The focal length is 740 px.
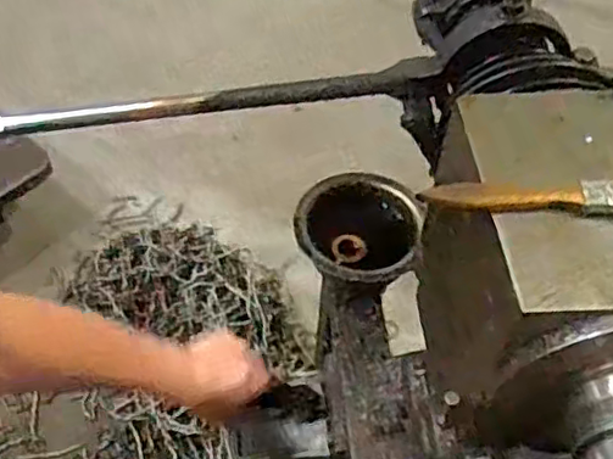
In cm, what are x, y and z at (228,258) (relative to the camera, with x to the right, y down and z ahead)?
(-16.4, 6.1, 154.0)

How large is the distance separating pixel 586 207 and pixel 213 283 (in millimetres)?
1111

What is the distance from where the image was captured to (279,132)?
2.052 metres

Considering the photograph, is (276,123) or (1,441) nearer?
(1,441)

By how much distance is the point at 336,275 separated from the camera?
0.715m

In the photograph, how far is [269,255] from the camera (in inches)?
71.16

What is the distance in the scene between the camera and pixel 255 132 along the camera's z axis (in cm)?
207.1

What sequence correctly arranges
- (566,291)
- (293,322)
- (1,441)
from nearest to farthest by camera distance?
(566,291) → (1,441) → (293,322)

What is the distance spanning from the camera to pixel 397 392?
69.6 centimetres

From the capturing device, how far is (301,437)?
2.370 feet

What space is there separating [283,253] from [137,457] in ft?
2.020

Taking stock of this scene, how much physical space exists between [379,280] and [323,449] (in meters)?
0.174

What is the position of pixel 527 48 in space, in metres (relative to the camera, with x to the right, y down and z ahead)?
(0.178, -0.147, 0.602)

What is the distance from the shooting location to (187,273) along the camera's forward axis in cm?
150.2

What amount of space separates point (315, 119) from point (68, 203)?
68.3 centimetres

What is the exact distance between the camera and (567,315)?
0.402 metres

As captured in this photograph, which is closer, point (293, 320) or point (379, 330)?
point (379, 330)

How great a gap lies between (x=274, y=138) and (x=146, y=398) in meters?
0.895

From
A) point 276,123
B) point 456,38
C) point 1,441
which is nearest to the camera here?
point 456,38

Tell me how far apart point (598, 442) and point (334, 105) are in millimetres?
1627

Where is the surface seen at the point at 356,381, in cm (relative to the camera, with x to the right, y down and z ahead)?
(4.9, 14.9, 72.5)

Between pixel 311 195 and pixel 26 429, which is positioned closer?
pixel 311 195

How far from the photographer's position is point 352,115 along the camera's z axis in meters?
1.957
